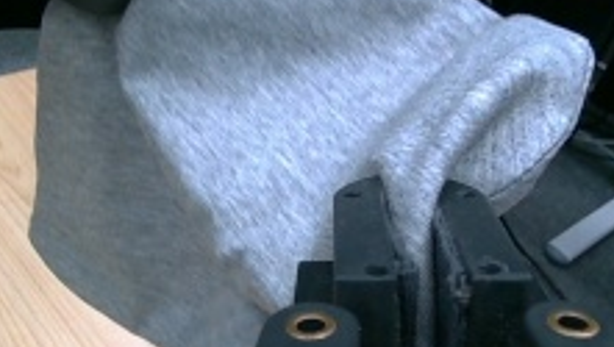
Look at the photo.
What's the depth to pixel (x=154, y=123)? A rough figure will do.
Around 0.17 m
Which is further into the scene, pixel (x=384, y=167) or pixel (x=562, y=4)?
Pixel (x=562, y=4)
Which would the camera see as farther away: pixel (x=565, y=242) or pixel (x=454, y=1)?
Pixel (x=565, y=242)
